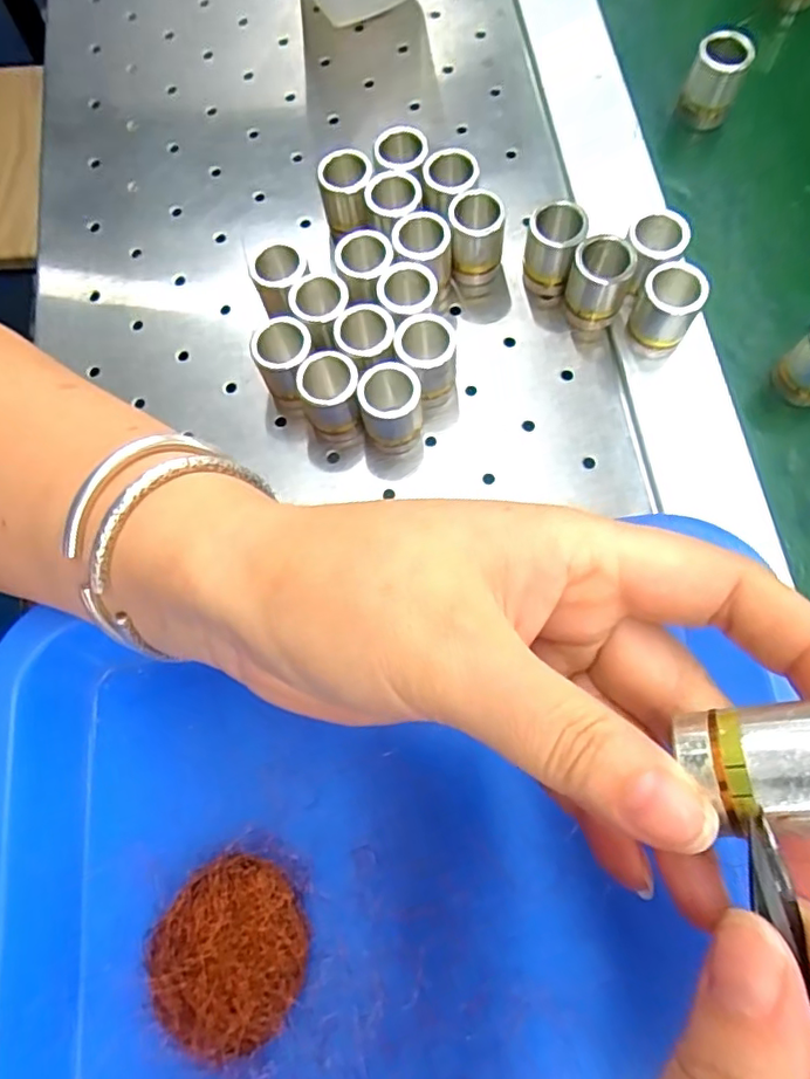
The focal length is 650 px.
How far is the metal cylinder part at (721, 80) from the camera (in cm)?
29.4
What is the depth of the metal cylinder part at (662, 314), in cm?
25.8
